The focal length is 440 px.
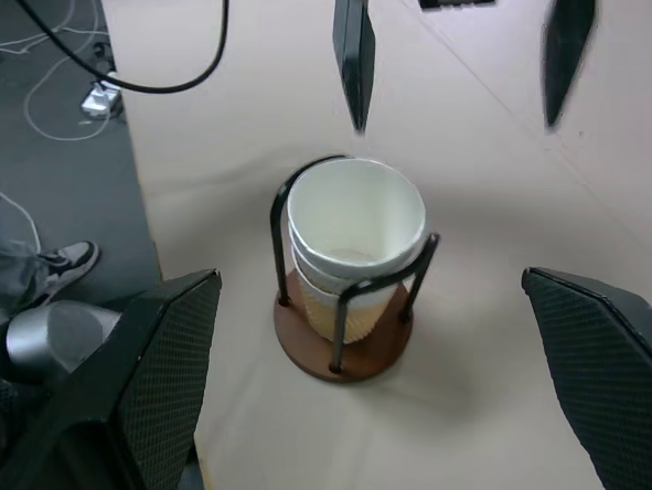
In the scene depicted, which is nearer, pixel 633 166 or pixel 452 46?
pixel 633 166

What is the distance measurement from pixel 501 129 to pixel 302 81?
0.224 meters

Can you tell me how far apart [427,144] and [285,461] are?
31.9 centimetres

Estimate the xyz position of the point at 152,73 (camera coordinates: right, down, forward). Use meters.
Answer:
(-0.197, -0.196, 0.489)

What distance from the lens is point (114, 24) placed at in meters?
0.545

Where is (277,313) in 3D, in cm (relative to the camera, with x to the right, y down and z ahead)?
(-3.6, 5.2, 32.8)

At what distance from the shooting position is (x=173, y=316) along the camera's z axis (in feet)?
0.250

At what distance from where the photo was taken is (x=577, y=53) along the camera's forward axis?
16.8cm

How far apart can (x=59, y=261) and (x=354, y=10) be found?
121.9 centimetres

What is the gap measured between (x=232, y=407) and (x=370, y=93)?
0.731 ft

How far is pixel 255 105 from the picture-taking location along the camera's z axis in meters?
0.463

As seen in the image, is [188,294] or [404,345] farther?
[404,345]

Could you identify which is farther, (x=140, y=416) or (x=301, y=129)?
(x=301, y=129)

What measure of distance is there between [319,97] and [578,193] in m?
0.281

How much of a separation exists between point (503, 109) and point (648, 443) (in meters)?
0.473

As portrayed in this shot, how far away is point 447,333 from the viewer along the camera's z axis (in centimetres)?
33.3

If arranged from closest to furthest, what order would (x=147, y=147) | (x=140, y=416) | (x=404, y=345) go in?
(x=140, y=416) → (x=404, y=345) → (x=147, y=147)

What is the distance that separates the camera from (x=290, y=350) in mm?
313

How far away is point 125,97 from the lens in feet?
1.525

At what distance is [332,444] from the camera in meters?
0.288

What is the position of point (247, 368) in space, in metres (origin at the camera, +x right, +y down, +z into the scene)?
(-0.056, 0.088, 0.313)

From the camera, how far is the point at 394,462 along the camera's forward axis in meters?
0.283

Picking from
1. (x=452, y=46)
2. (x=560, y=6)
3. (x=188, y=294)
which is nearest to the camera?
(x=188, y=294)
